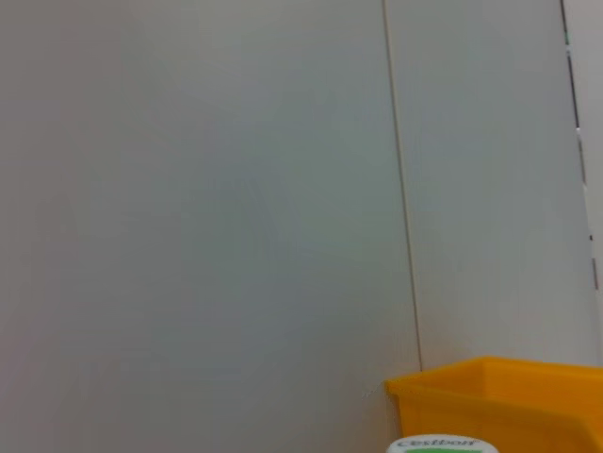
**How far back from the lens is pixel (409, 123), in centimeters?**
Around 56.9 centimeters.

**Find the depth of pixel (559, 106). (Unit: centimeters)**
Around 77.2 centimeters.

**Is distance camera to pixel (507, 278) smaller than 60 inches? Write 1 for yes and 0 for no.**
1

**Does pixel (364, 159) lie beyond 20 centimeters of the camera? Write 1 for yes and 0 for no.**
1

